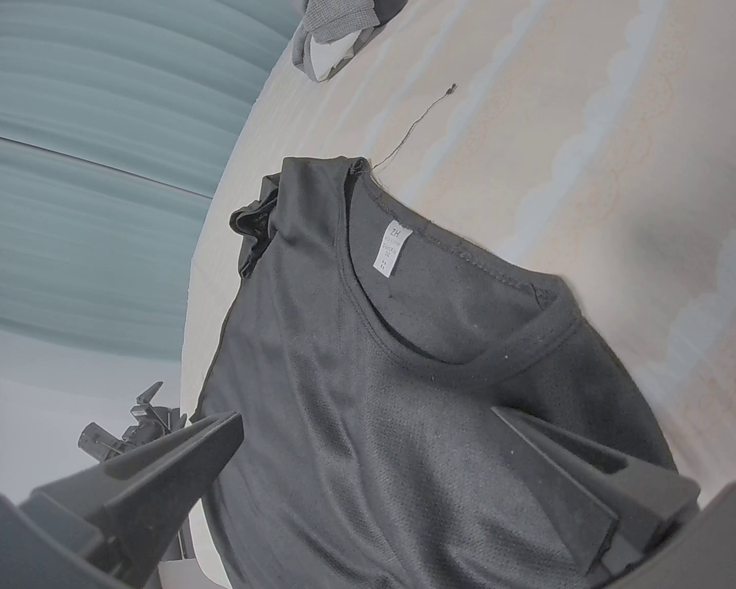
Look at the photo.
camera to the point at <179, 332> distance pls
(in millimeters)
1945 millimeters
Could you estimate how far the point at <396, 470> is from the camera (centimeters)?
11.8 centimeters
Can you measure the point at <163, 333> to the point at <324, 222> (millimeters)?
2391 millimeters
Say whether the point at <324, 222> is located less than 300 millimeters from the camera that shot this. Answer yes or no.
yes
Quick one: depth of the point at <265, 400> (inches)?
9.7 inches
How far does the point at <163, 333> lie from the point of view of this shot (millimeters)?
1875 millimeters
